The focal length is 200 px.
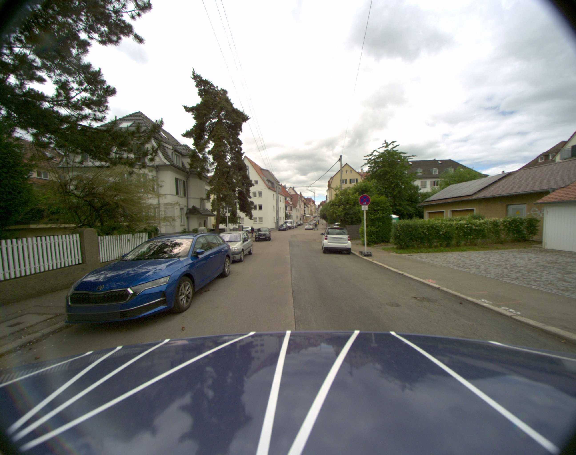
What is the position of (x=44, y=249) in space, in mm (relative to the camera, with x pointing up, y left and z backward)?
(-468, 5914, -4895)

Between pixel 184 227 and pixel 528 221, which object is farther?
pixel 184 227

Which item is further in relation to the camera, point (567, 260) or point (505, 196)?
point (505, 196)

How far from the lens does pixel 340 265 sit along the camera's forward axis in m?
8.20

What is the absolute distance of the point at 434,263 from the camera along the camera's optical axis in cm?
814

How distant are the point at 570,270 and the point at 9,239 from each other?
51.1 ft

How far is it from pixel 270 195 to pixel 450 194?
108 ft

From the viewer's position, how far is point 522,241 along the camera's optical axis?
11.7 meters

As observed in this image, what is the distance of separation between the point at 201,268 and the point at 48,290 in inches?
148

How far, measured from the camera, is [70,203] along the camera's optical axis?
23.9 feet

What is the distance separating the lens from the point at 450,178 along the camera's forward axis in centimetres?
2641

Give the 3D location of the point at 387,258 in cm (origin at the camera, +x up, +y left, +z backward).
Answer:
(-139, -465, -961)

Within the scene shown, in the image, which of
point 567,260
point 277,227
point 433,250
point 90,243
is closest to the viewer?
point 90,243

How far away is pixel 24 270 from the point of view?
451 centimetres

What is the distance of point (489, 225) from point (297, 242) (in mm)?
12667

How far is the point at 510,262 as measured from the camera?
7871 mm

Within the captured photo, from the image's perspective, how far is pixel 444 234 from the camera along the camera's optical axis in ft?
36.7

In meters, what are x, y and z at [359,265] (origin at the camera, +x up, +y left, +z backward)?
(-1.48, -2.93, -8.38)

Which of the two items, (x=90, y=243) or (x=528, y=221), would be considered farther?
(x=528, y=221)

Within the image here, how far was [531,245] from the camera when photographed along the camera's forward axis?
11.0m

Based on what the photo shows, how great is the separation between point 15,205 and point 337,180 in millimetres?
61847

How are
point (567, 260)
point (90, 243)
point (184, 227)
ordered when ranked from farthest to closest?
point (184, 227), point (567, 260), point (90, 243)

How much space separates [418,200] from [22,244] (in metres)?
34.2
